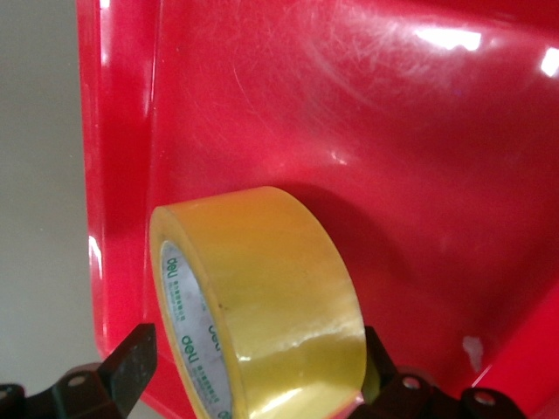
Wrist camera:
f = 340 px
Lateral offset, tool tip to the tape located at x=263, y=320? Right 0.4cm.
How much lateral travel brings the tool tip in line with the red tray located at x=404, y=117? Right 6.2cm.
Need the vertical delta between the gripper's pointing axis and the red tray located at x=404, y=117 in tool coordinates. Up 10.1cm.
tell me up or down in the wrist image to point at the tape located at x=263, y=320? Up.
